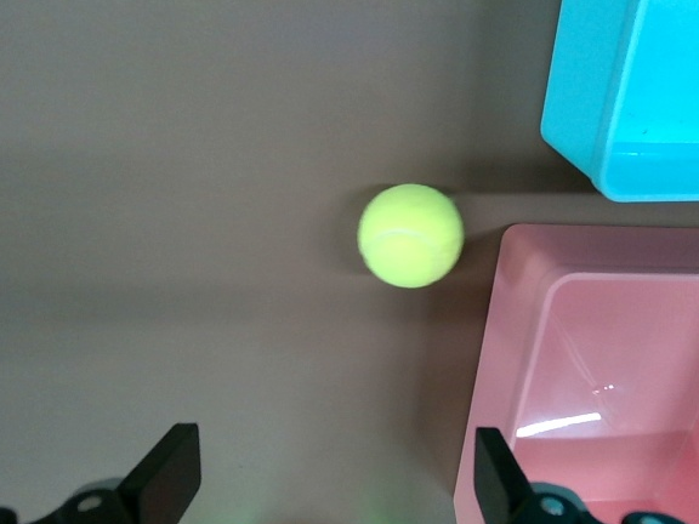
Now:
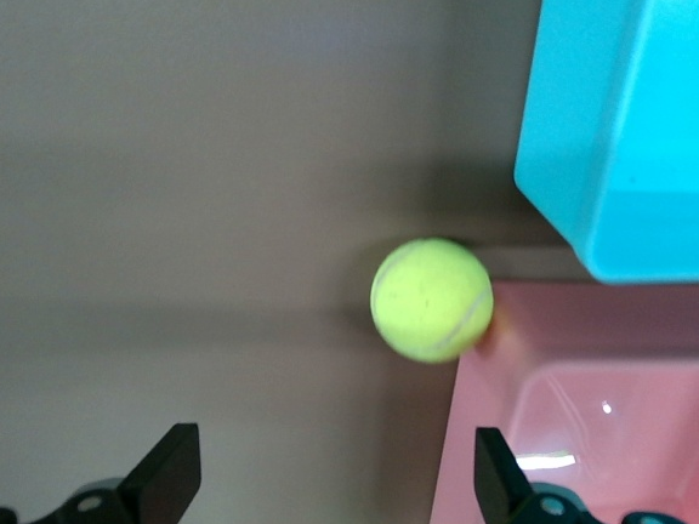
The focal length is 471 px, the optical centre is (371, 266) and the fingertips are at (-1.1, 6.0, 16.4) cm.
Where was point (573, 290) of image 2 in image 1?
[592, 229]
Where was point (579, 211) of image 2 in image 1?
[595, 149]
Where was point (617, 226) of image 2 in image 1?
[628, 167]
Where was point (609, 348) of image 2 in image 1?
[621, 268]
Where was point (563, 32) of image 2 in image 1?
[579, 16]
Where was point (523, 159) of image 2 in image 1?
[547, 115]
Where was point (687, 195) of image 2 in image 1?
[695, 145]
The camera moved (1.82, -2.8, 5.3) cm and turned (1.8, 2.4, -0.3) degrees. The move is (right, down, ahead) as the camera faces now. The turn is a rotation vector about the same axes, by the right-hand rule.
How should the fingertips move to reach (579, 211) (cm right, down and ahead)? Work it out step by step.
Match in image 1: (595, 149)
Lens distortion: small
Corrected for the turn = (595, 149) rotated by (-1.8, -2.4, 0.3) degrees = (570, 168)
Shift in y = 168 − 211 = -43 px
Pixels from centre = 168 − 266 = -98 px
Depth = (focal length × move down − pixels from centre × move ahead) ÷ shift = (471 × (-2.8) − (-98) × 5.3) ÷ (-43) = (-1318.8 − (-519.4)) ÷ (-43) = -799.4 ÷ (-43) = 18.6 cm
Right of the camera = (x − centre x) × depth ÷ focal length = (579 − 371) × 18.6 ÷ 471 = 8.2 cm
Down from the camera = (y − centre y) × depth ÷ focal length = (211 − 266) × 18.6 ÷ 471 = -2.2 cm
Offset = (right, down, depth) − fingertips = (8.2, -2.2, 18.6) − (-1.1, 6.0, 16.4) = (9.3, -8.2, 2.2) cm
Would the fingertips close on that exact spot? no
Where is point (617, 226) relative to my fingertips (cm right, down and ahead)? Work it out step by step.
Match in image 1: (628, 167)
Lens distortion: small
Corrected for the turn = (628, 167) rotated by (-1.8, -2.4, 0.3) degrees = (602, 186)
Shift in y = 186 − 226 = -40 px
Pixels from centre = 186 − 266 = -80 px
Depth = (focal length × move down − pixels from centre × move ahead) ÷ shift = (471 × (-2.8) − (-80) × 5.3) ÷ (-40) = (-1318.8 − (-424)) ÷ (-40) = -894.8 ÷ (-40) = 22.4 cm
Right of the camera = (x − centre x) × depth ÷ focal length = (617 − 371) × 22.4 ÷ 471 = 11.7 cm
Down from the camera = (y − centre y) × depth ÷ focal length = (226 − 266) × 22.4 ÷ 471 = -1.9 cm
Offset = (right, down, depth) − fingertips = (11.7, -1.9, 22.4) − (-1.1, 6.0, 16.4) = (12.8, -7.9, 6.0) cm
Would the fingertips close on that exact spot? no
